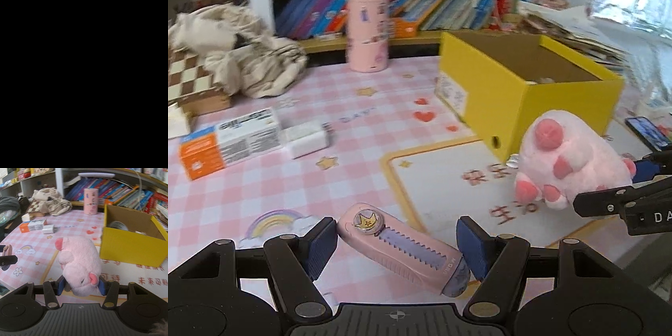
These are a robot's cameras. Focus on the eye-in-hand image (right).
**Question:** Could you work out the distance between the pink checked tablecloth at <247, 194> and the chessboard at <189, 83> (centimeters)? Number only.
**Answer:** 28.6

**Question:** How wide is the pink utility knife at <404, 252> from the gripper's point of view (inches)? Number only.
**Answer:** 0.9

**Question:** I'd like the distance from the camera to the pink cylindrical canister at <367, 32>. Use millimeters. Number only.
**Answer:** 547

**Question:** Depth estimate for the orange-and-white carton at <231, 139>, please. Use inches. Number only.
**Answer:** 13.3

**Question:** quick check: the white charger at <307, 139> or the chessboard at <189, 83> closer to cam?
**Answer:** white charger

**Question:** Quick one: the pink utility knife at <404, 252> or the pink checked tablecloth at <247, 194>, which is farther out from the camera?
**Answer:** pink checked tablecloth

